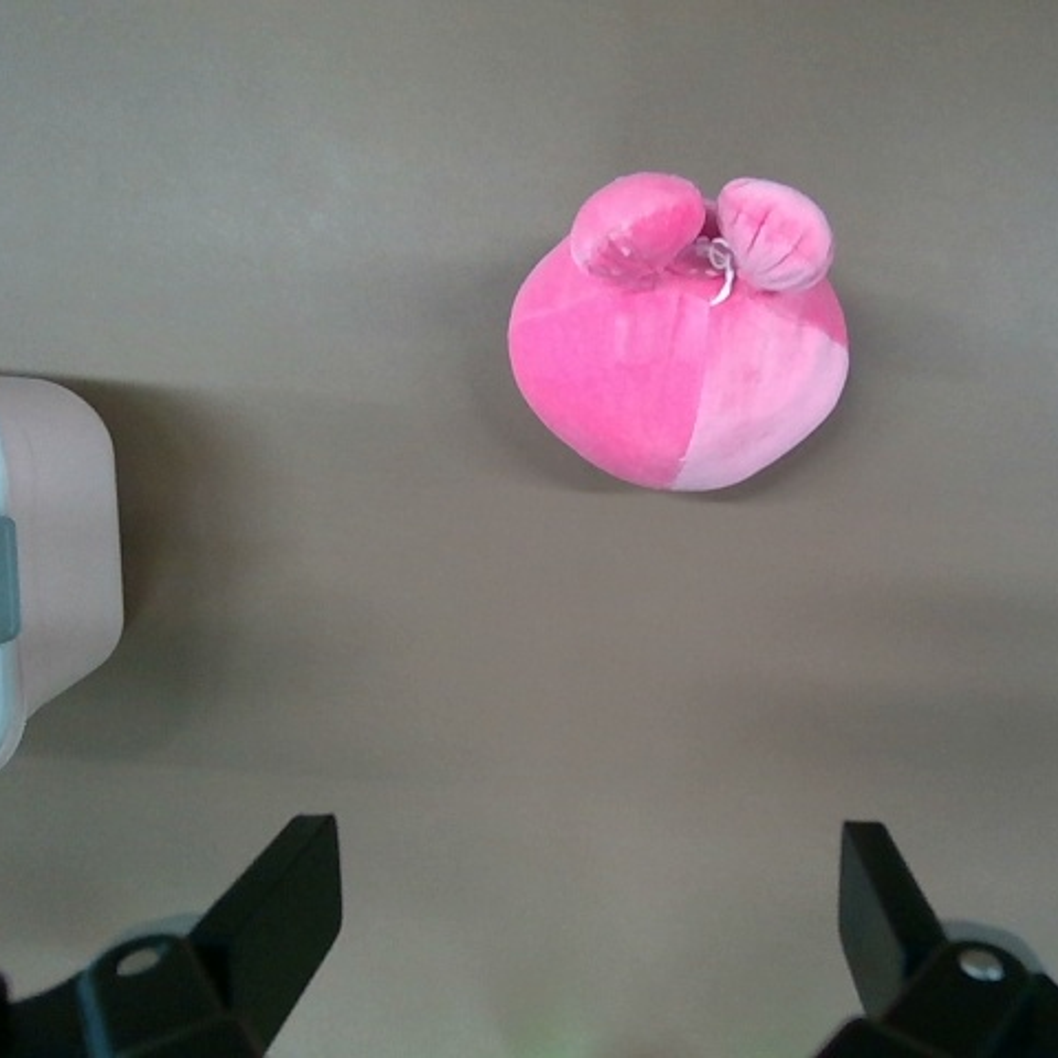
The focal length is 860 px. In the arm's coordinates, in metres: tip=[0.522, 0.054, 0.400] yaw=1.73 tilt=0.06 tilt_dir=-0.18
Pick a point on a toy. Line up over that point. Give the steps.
Toy: at (682, 333)
Spot straight below the gripper: (644, 520)
Offset right in the picture ≈ 0.022 m
Offset up in the picture ≈ 0.111 m
Picture right, in the arm's axes = (cos(yaw), sin(yaw)) = (cos(1.73), sin(1.73)) = (-0.159, 0.987)
Picture up, in the arm's axes = (-sin(yaw), cos(yaw)) = (-0.987, -0.159)
Move = offset right · picture right + offset up · picture up = 0.022 · (-0.159, 0.987) + 0.111 · (-0.987, -0.159) = (-0.113, 0.004) m
New position = tip + move = (0.522, 0.054) + (-0.113, 0.004) = (0.409, 0.058) m
Length of the move = √((-0.113)² + 0.004²) = 0.113 m
Lined up before moving (within 0.02 m)? 0.113 ≥ 0.02, so no
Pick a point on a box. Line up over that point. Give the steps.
Box: at (23, 585)
Spot straight below the gripper: (644, 520)
Offset right in the picture ≈ -0.324 m
Offset up in the picture ≈ -0.013 m
Picture right, in the arm's axes = (cos(yaw), sin(yaw)) = (cos(1.73), sin(1.73)) = (-0.159, 0.987)
Picture up, in the arm's axes = (-sin(yaw), cos(yaw)) = (-0.987, -0.159)
Move = offset right · picture right + offset up · picture up = -0.324 · (-0.159, 0.987) + (-0.013) · (-0.987, -0.159) = (0.064, -0.318) m
New position = tip + move = (0.522, 0.054) + (0.064, -0.318) = (0.586, -0.264) m
Length of the move = √(0.064² + (-0.318)²) = 0.324 m
Lined up before moving (within 0.02 m)? 0.324 ≥ 0.02, so no
